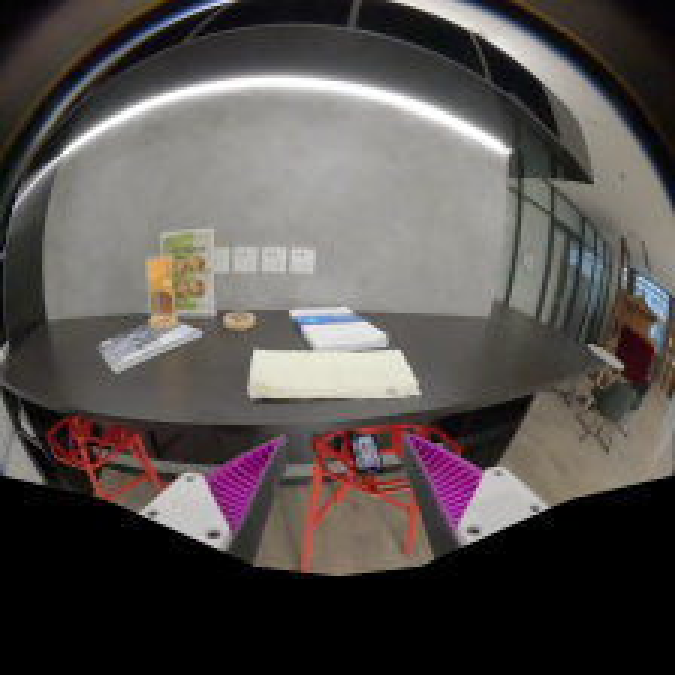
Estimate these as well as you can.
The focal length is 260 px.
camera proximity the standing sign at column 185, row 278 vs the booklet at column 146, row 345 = The booklet
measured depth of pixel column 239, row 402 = 46 centimeters
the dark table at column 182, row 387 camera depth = 47 centimeters
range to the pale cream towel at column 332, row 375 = 55 centimeters
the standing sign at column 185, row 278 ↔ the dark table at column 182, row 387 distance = 48 centimeters
